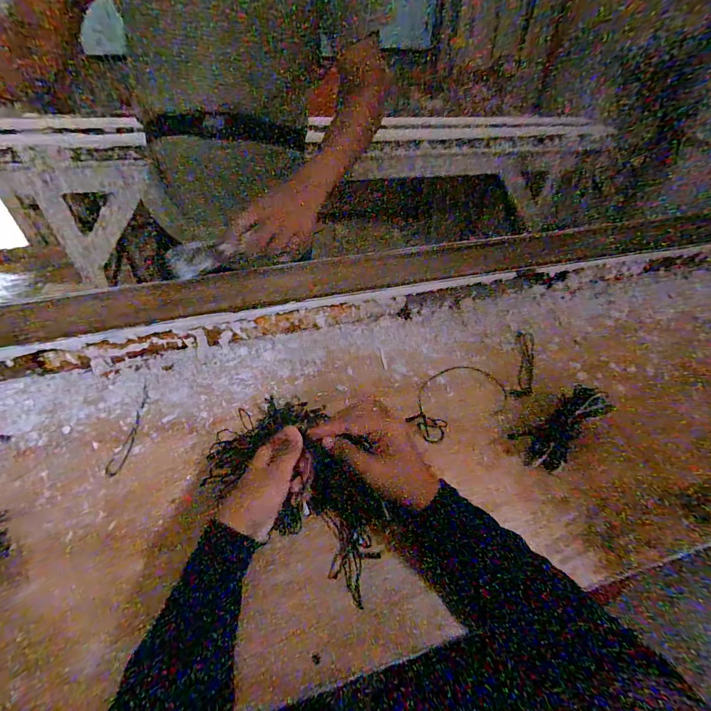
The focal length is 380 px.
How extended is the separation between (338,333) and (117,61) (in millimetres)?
604

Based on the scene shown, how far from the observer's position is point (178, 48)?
59.3 cm

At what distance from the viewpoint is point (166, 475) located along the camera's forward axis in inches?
17.82

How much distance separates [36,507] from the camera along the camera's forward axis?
41.1 centimetres

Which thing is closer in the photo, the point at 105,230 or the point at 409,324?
the point at 409,324

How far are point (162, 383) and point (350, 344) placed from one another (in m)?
0.293

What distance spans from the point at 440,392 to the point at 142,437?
41.7 cm

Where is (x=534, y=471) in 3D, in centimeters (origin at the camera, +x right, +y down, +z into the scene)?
(22.9, 14.9, 48.3)

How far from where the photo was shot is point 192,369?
1.886ft

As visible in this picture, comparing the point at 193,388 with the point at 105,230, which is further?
the point at 105,230

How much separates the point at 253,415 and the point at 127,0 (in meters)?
0.661

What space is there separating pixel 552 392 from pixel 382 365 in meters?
0.258

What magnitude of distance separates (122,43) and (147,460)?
0.675 m

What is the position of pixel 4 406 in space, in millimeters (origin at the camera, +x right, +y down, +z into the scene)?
(-478, 69, 513)

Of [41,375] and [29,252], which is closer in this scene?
[41,375]

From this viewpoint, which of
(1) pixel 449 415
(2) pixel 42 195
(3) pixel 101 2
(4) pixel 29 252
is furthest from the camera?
(4) pixel 29 252

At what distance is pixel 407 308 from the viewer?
2.266ft

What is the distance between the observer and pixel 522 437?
1.679 ft

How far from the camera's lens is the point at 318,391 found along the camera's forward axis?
55.5cm

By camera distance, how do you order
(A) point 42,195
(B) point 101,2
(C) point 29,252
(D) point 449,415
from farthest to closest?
(C) point 29,252 → (A) point 42,195 → (B) point 101,2 → (D) point 449,415

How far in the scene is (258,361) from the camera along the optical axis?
591mm

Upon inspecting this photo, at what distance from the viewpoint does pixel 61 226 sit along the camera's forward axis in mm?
1259

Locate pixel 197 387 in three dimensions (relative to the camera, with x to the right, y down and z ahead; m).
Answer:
(-0.232, 0.047, 0.552)
